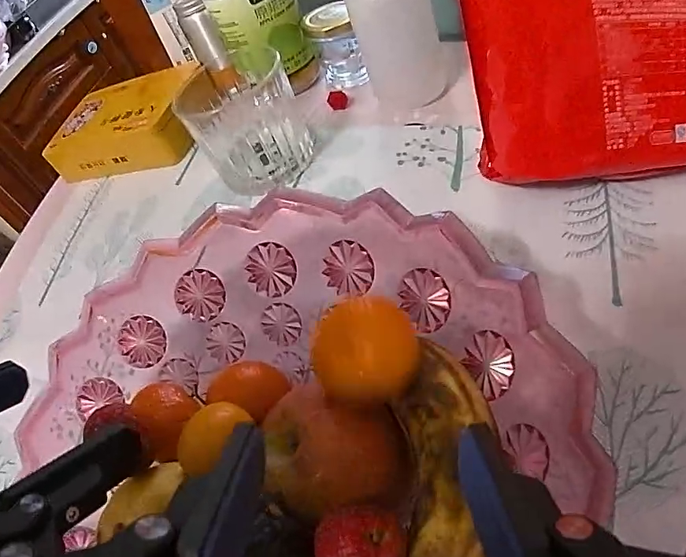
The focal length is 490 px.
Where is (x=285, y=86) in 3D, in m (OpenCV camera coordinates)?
(-0.039, -0.131, 0.307)

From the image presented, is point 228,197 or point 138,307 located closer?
point 138,307

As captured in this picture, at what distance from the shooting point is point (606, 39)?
0.665 ft

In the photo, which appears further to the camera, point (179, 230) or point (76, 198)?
point (76, 198)

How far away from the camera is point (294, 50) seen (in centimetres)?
38.6

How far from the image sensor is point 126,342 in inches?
9.82

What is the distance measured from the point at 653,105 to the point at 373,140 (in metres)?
0.202

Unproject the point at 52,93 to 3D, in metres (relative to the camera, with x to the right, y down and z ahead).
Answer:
(-0.829, -0.540, 1.121)

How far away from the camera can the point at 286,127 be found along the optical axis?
32.6cm

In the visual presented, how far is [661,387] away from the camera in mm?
198

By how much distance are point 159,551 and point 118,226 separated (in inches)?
14.79

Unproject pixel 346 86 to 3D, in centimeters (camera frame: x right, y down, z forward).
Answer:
(0.2, -16.8, 39.6)

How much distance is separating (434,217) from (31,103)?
4.338 feet

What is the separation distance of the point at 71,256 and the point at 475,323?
0.366 m

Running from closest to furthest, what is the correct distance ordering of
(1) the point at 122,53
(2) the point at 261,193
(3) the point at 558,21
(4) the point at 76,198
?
1. (3) the point at 558,21
2. (2) the point at 261,193
3. (4) the point at 76,198
4. (1) the point at 122,53

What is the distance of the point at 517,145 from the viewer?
25.9cm

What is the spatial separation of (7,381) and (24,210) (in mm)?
1133

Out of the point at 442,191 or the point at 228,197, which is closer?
the point at 442,191

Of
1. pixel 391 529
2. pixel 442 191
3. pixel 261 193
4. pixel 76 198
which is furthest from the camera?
pixel 76 198

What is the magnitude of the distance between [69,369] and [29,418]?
3.7 cm

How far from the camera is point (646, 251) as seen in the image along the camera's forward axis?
0.241m

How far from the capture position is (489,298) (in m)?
0.189

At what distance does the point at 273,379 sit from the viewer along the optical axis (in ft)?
0.732
